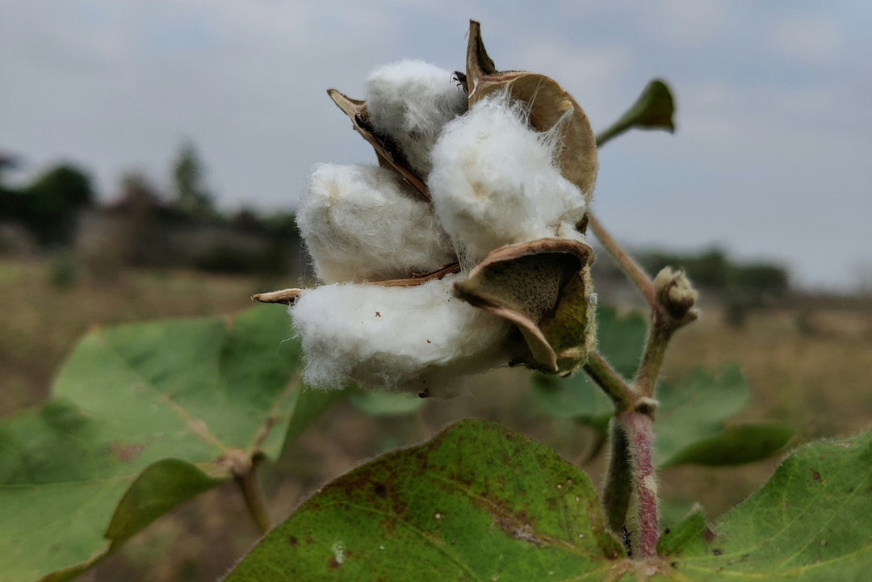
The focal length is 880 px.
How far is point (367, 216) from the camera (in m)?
0.152
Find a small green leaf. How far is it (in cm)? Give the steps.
Pixel: (733, 446)
Edge pixels: (660, 463), (793, 432)
Size in pixels = √((793 − 660)² + (463 − 432)²) = 137 px
Actual size ≈ 3.8 cm
Distance = focal length × actual size ÷ size in pixels = 880 × 3.8 ÷ 137 = 24.4 cm
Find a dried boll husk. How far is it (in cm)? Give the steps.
Pixel: (541, 109)
Edge pixels: (469, 43), (597, 166)
Size in pixels = √((597 − 469)² + (166 − 43)²) = 178 px
Actual size ≈ 3.0 cm
Distance = focal length × actual size ÷ size in pixels = 880 × 3.0 ÷ 178 = 14.8 cm
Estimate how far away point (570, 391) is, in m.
0.302
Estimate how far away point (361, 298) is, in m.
0.145
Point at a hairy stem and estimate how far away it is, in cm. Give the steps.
Pixel: (643, 479)
Edge pixels: (635, 412), (651, 555)
Size in pixels = √((651 − 635)² + (555 − 412)²) = 144 px
Actual size ≈ 2.6 cm
Distance = focal length × actual size ÷ size in pixels = 880 × 2.6 ÷ 144 = 15.9 cm
